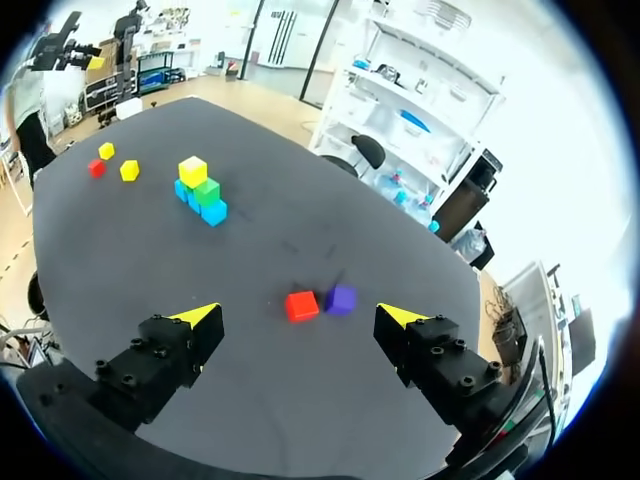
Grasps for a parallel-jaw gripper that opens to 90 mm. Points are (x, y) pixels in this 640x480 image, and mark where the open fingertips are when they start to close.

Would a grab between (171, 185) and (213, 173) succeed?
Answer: Yes

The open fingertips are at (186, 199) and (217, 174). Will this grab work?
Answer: Yes

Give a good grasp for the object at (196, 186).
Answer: [[189, 195], [214, 176]]

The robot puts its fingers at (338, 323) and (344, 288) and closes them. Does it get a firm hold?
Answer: Yes

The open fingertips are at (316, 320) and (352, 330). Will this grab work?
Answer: No

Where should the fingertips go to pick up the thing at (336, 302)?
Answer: [[333, 325], [340, 283]]

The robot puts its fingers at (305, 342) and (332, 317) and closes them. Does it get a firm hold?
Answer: No

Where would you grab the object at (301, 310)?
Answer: [[276, 306], [319, 316]]

